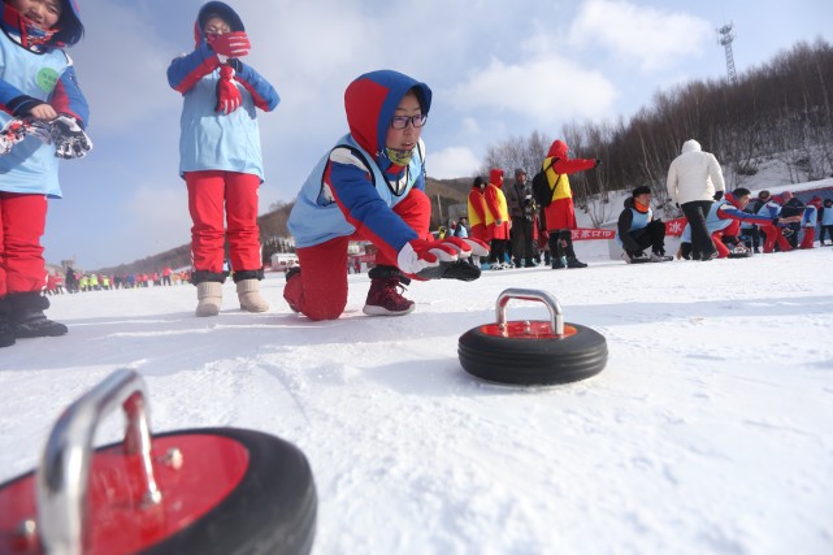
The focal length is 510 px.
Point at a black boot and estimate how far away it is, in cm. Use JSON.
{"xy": [33, 316], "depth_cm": 183.1}
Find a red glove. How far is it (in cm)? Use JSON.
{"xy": [424, 255], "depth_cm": 151.2}
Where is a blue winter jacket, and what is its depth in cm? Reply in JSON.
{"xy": [363, 172], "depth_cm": 166.7}
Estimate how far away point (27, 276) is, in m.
1.821
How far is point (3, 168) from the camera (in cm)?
178.2
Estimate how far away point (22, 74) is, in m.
1.800
